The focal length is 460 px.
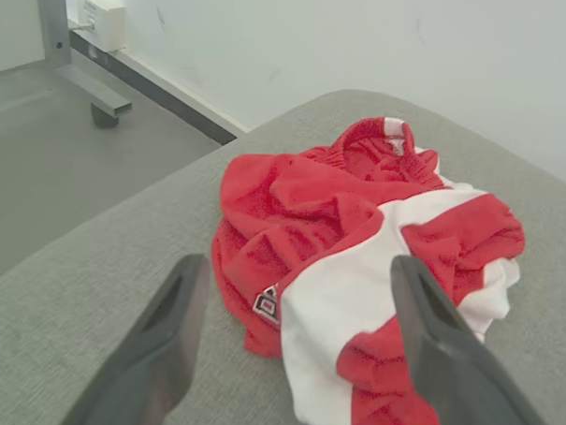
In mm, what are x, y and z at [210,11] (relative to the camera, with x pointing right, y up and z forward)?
(-119, 335, 781)

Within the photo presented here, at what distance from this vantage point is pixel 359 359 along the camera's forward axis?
0.175m

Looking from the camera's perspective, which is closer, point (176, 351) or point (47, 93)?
point (176, 351)

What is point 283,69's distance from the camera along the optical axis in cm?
74.9

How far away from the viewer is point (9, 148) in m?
0.872

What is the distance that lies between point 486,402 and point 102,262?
0.232 metres

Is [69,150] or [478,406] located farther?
[69,150]

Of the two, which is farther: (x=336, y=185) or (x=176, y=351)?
(x=336, y=185)

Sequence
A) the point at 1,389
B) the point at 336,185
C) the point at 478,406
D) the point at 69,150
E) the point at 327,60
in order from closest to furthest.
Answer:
the point at 478,406
the point at 1,389
the point at 336,185
the point at 327,60
the point at 69,150

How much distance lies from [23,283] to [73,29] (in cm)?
81.6

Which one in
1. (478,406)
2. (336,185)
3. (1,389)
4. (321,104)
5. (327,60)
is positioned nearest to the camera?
(478,406)

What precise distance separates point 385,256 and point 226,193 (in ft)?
0.364

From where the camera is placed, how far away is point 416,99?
0.648 meters

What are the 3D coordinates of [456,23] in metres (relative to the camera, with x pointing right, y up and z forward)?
(0.219, 0.237, 0.584)

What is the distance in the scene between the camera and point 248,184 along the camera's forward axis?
0.273 m

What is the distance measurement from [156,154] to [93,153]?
4.77 inches

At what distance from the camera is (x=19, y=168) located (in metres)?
0.833

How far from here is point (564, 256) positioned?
1.042 feet

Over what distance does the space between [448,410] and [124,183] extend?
83.8 centimetres

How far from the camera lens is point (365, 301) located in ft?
0.613

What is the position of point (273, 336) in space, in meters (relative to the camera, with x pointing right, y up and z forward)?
(-0.004, -0.058, 0.207)

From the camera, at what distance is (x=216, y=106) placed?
0.861 m

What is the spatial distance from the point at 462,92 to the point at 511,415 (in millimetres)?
615
